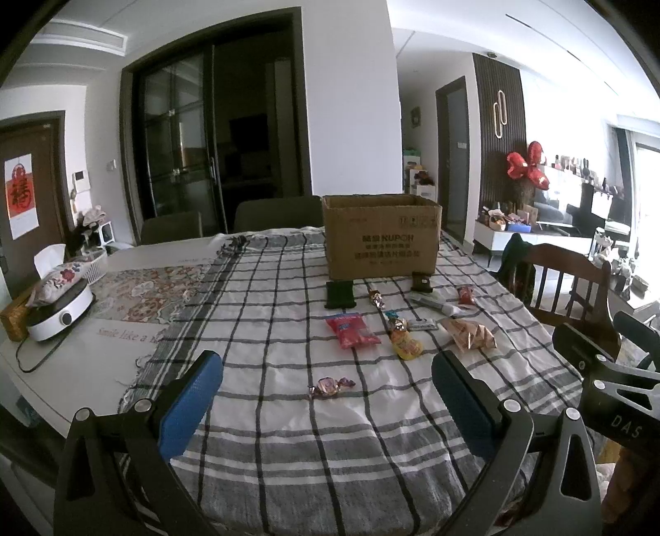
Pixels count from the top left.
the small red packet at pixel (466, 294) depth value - 40.2cm
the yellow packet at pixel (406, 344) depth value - 31.2cm
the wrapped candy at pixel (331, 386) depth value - 26.5cm
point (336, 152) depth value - 145.5cm
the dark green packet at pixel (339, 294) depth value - 45.2cm
